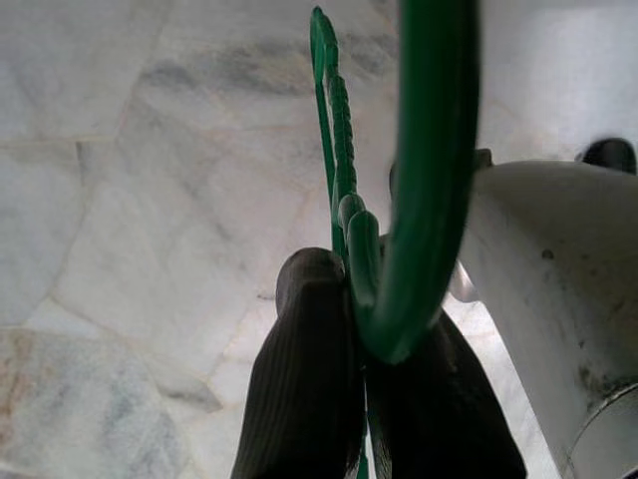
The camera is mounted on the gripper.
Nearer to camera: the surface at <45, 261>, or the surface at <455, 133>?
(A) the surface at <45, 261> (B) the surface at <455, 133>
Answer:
(B) the surface at <455, 133>
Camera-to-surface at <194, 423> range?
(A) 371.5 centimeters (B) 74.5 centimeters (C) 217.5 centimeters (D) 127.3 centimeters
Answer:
(B) 74.5 centimeters
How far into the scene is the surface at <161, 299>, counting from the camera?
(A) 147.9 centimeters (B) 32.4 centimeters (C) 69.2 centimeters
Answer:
(C) 69.2 centimeters
